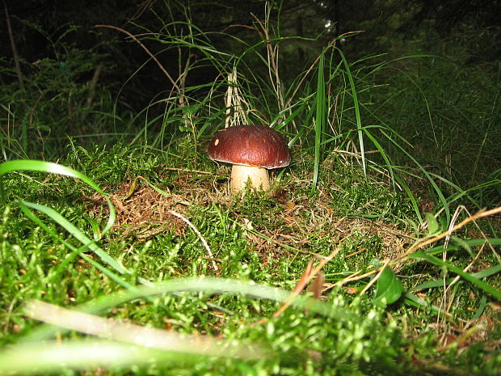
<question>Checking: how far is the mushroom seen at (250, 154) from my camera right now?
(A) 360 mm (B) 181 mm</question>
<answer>A</answer>
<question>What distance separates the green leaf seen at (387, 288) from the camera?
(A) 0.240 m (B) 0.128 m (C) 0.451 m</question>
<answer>A</answer>
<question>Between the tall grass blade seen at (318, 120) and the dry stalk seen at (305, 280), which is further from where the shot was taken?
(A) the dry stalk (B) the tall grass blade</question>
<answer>B</answer>
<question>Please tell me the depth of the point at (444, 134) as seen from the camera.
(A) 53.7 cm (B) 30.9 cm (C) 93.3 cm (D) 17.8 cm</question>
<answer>A</answer>
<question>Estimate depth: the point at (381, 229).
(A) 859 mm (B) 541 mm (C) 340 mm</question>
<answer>C</answer>
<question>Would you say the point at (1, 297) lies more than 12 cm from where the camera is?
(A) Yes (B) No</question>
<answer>A</answer>
